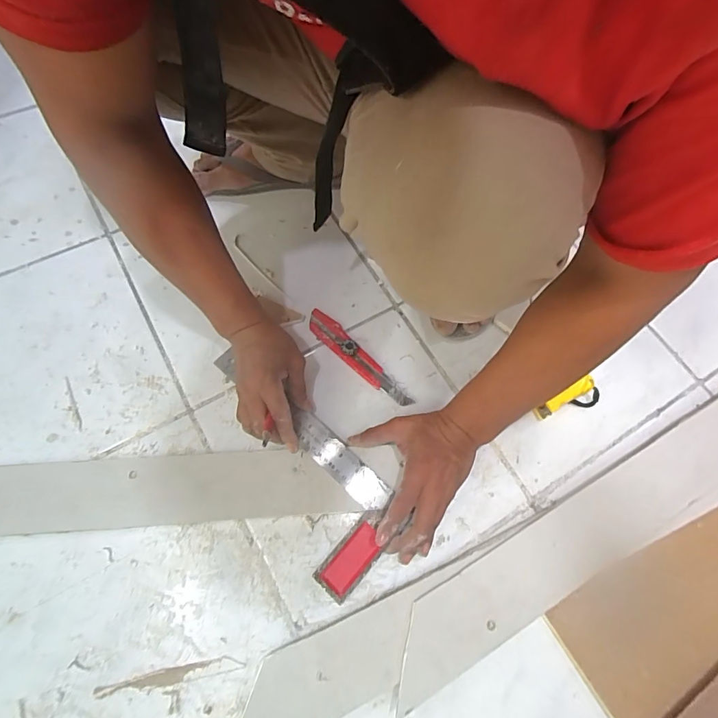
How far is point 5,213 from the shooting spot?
574 mm

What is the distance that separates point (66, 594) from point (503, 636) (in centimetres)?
43.6

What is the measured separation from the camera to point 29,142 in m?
0.630

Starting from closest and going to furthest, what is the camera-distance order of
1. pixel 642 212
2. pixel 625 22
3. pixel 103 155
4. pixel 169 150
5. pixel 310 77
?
1. pixel 625 22
2. pixel 642 212
3. pixel 103 155
4. pixel 169 150
5. pixel 310 77

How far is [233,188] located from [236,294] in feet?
0.834

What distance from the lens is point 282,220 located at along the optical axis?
61.4 cm

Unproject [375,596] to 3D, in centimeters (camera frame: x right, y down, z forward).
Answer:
(1.7, 25.1, 43.6)

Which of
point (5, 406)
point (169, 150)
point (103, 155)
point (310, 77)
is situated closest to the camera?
point (103, 155)

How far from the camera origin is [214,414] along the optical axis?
0.499 meters

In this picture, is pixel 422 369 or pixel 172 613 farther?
pixel 422 369

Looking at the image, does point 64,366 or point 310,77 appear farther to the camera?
point 64,366

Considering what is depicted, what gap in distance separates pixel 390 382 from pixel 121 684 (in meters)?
0.409

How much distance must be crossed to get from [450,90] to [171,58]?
0.829 feet

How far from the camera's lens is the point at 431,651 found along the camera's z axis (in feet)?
1.278

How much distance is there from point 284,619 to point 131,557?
174mm

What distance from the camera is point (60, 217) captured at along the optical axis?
586 millimetres

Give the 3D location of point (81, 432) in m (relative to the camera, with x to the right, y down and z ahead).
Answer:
(-0.322, 0.085, 0.479)

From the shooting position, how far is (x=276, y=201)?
0.624 meters

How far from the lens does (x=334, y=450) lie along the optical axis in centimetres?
48.1

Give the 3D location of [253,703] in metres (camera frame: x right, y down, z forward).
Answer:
(-0.096, 0.314, 0.376)

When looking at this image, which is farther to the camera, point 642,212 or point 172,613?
point 172,613

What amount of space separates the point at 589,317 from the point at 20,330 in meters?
0.640

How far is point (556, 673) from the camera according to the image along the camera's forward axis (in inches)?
16.57
